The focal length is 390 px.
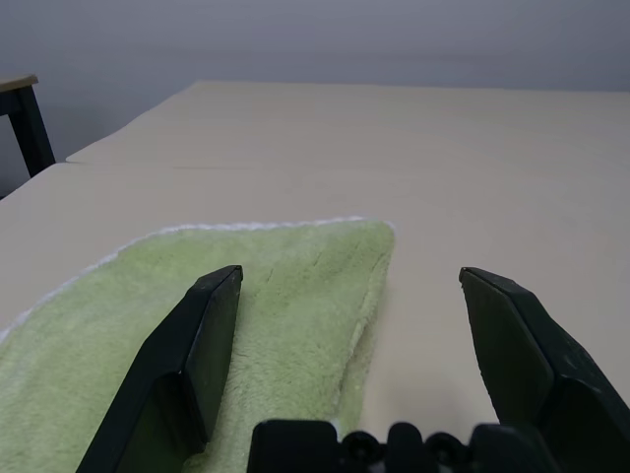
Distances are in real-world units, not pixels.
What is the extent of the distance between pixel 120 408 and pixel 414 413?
0.457 feet

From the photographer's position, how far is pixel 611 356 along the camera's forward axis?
0.667 ft

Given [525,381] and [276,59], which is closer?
[525,381]

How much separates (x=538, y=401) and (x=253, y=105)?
0.74 m

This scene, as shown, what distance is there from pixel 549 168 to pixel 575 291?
0.27 metres

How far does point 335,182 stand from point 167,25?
100.4 cm

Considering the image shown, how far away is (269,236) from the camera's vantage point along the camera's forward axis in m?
0.20

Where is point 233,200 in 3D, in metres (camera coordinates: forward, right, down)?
(0.358, -0.074, -0.036)

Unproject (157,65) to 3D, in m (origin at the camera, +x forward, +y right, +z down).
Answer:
(1.174, -0.478, -0.529)

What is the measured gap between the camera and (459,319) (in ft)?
0.74

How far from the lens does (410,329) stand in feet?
0.71

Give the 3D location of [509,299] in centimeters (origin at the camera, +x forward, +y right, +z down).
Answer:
(9.5, 4.8, 1.5)

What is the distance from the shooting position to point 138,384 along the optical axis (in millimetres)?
71

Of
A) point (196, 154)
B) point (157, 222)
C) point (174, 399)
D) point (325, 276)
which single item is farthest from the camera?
point (196, 154)

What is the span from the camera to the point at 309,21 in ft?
3.48

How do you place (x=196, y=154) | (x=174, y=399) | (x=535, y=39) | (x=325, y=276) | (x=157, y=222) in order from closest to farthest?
(x=174, y=399) < (x=325, y=276) < (x=157, y=222) < (x=196, y=154) < (x=535, y=39)

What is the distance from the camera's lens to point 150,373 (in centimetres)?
7.4

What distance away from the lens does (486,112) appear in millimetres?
744

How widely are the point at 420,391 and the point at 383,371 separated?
0.065 ft

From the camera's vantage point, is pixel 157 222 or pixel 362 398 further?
pixel 157 222

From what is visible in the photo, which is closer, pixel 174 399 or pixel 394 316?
pixel 174 399

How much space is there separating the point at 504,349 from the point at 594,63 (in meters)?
1.26

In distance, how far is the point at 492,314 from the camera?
10.1 centimetres
